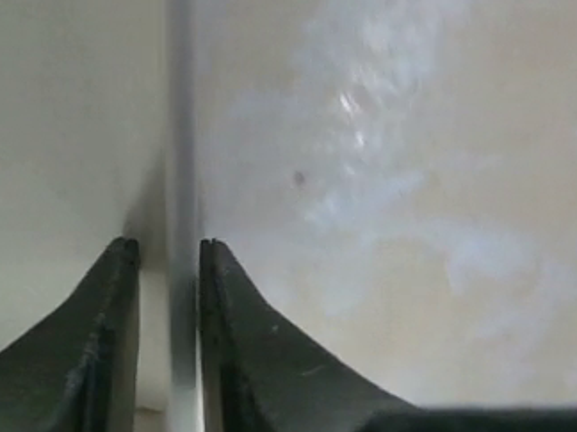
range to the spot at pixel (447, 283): 0.174 m
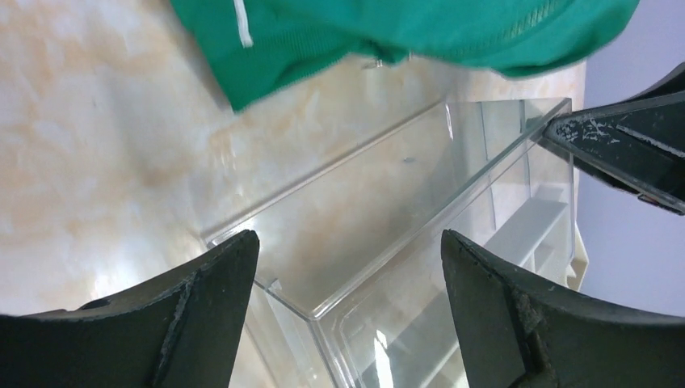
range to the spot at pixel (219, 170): 0.191 m
